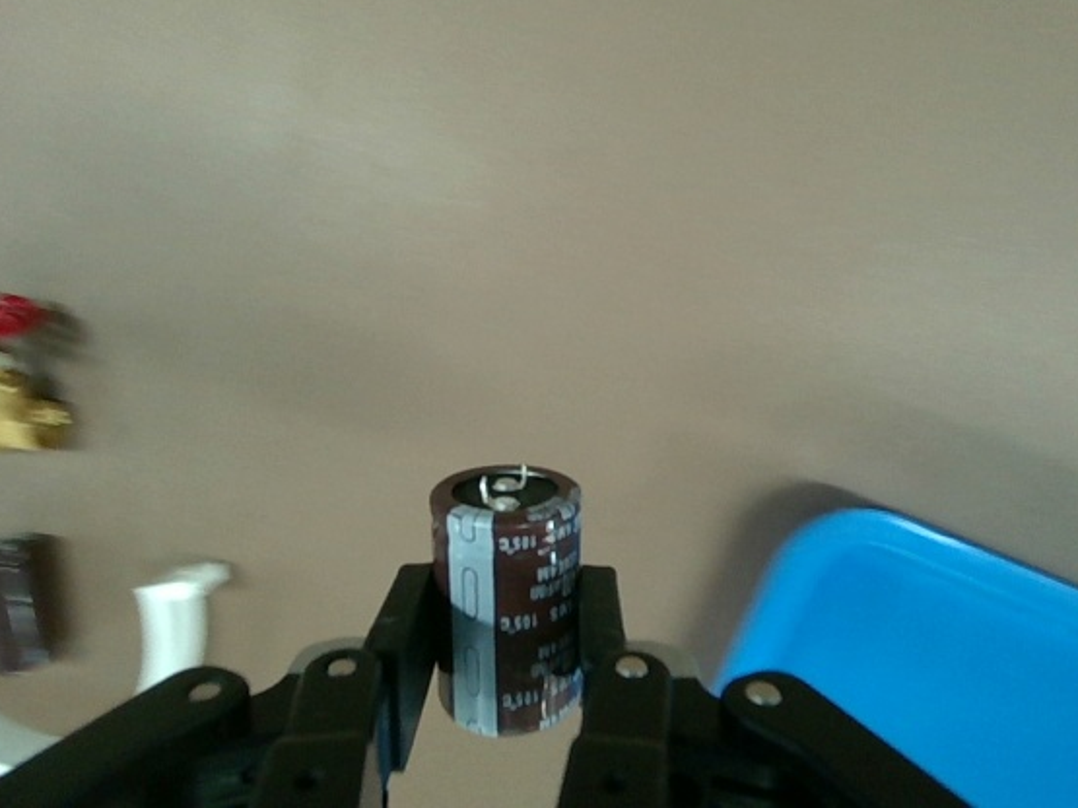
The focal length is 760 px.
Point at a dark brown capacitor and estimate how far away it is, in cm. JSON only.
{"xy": [507, 597], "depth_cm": 13.7}
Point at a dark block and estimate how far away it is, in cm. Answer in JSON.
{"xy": [20, 601], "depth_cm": 36.1}
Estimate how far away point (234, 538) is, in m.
0.366
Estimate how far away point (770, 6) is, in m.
0.311
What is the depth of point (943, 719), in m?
0.333
